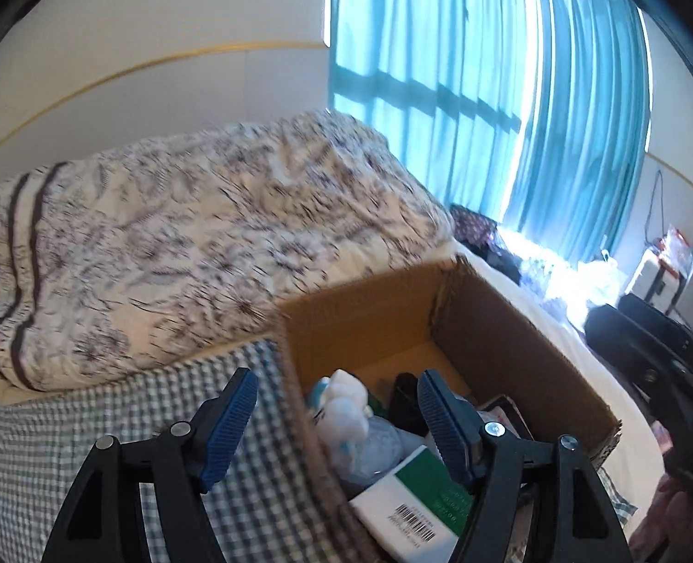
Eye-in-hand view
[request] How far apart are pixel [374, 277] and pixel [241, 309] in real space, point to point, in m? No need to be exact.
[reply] 0.21 metres
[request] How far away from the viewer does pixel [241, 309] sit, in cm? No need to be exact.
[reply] 39 centimetres
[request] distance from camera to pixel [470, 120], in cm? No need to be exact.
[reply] 144 centimetres
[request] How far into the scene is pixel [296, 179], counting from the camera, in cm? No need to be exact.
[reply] 52 centimetres
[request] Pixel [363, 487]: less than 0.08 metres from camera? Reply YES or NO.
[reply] NO
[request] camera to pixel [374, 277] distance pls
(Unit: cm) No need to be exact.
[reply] 29 centimetres
